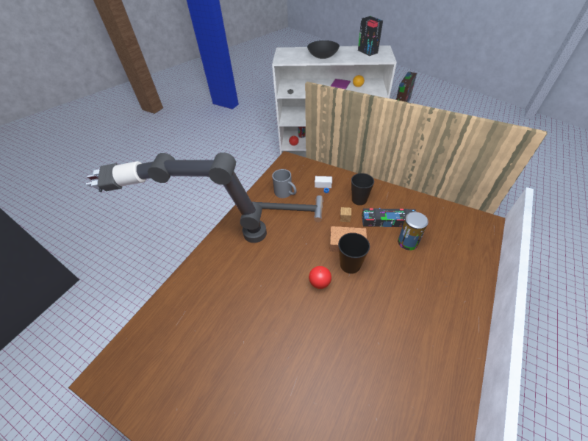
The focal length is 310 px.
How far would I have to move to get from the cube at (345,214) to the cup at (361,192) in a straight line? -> 3.9in.
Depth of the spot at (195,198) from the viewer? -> 82.9in.
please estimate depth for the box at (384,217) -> 41.4in.
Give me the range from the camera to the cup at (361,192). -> 42.8in.
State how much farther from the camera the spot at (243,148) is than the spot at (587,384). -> 46.5in.
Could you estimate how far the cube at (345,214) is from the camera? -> 42.1in.
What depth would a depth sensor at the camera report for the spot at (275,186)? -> 45.4in.
